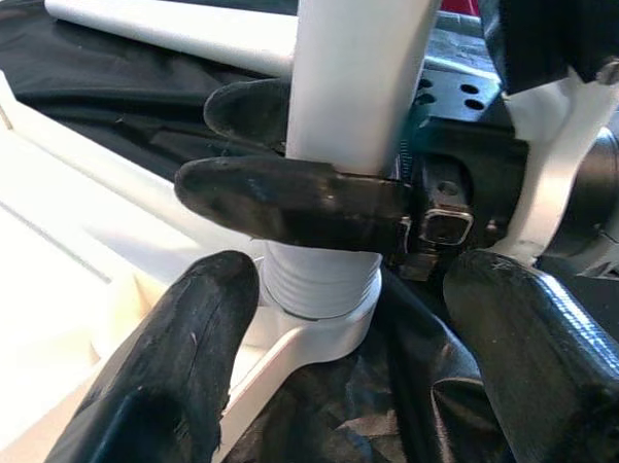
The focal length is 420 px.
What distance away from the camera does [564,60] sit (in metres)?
0.082

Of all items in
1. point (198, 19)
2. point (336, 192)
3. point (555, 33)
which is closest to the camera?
point (555, 33)

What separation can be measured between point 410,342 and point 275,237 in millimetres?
104

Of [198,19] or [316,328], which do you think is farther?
[198,19]

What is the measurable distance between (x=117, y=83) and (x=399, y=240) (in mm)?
328

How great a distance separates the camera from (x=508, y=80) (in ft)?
0.291

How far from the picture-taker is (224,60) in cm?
36.4

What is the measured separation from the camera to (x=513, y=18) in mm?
81

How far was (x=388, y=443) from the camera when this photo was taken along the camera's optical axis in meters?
0.158

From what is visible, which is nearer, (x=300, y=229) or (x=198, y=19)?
(x=300, y=229)

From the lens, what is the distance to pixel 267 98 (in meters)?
0.160

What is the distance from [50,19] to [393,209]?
20.57 inches

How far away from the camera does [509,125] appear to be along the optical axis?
4.38 inches

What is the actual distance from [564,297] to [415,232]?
4.2cm

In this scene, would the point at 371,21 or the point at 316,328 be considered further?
the point at 316,328

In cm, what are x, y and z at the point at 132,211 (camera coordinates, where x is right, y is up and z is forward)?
(-9.0, 1.0, 21.3)

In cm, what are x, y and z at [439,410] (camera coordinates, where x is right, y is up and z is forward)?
(5.2, -7.1, 16.4)

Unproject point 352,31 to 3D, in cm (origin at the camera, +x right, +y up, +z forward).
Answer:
(1.0, 4.5, 9.4)

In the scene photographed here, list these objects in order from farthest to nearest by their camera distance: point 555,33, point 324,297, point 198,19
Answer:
point 198,19 → point 324,297 → point 555,33

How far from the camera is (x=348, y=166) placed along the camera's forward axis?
114 millimetres

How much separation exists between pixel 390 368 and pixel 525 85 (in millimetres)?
128

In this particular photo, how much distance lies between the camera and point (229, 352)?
7.8 centimetres

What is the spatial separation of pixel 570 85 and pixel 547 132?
0.013 meters
